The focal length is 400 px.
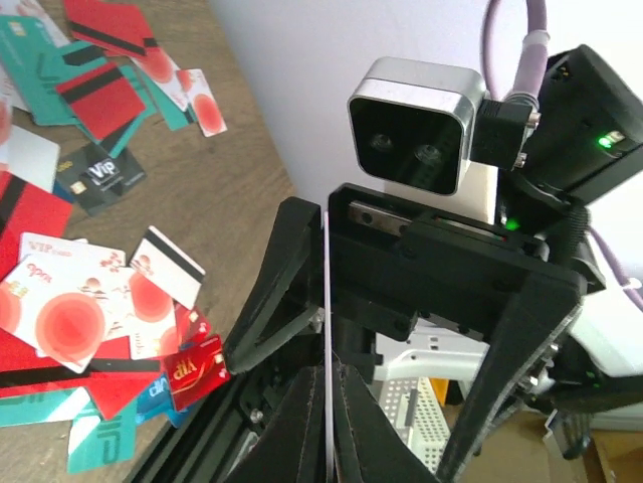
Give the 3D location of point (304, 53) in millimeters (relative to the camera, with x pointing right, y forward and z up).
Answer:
(-33, 634, 309)

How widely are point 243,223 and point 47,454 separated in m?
0.332

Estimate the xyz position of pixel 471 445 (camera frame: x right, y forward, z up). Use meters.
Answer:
(0.044, 0.117, -0.060)

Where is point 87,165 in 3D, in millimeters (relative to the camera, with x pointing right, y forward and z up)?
(-218, 358, 73)

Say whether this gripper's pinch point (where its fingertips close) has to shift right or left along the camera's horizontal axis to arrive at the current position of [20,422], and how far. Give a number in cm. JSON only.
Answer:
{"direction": "left", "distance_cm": 21.3}

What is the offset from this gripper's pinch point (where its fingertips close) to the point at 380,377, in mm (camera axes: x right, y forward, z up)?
(62, 353, -117)

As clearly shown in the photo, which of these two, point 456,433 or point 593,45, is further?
point 593,45

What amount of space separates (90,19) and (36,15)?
0.186 feet

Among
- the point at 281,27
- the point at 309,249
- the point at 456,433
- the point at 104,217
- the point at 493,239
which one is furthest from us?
the point at 281,27

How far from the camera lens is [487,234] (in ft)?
0.543

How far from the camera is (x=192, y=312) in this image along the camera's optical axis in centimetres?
43.0

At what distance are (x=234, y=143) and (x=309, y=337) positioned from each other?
0.294 m

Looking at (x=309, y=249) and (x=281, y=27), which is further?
(x=281, y=27)

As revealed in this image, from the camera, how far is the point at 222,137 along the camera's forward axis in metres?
0.546

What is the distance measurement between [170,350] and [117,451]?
9.6 centimetres

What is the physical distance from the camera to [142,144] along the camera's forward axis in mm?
418

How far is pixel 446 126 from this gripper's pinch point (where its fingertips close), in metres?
0.089

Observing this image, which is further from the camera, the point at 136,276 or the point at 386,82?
the point at 136,276

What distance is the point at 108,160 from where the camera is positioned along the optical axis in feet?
1.242

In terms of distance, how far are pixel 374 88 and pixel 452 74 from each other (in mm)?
26

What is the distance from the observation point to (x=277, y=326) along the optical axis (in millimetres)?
177

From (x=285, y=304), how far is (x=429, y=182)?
8.8 centimetres

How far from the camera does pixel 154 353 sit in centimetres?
37.3

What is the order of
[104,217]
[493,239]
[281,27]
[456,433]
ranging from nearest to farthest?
1. [456,433]
2. [493,239]
3. [104,217]
4. [281,27]

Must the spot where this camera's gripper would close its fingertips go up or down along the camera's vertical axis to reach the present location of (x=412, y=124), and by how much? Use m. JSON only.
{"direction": "up", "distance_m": 0.076}

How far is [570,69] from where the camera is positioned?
0.180 meters

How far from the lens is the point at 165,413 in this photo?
37.4 centimetres
